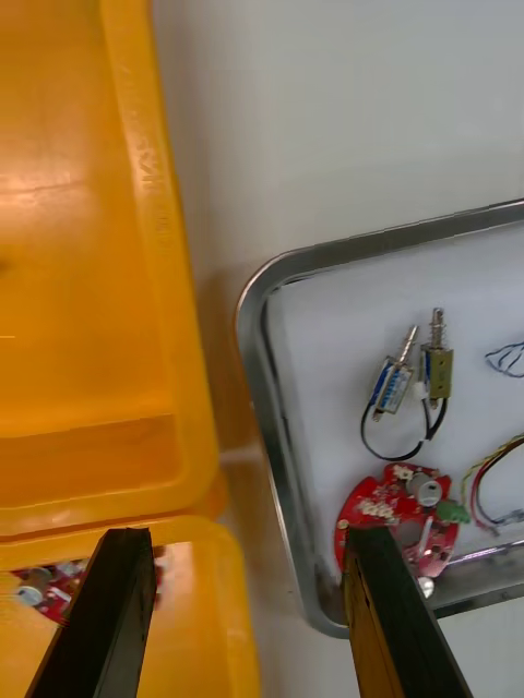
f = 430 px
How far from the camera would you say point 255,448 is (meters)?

0.271

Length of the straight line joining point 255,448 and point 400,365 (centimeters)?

10.2

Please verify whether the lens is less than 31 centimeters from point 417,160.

yes

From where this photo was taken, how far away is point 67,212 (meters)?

0.225

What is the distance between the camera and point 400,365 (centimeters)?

24.9

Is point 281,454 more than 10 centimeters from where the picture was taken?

yes

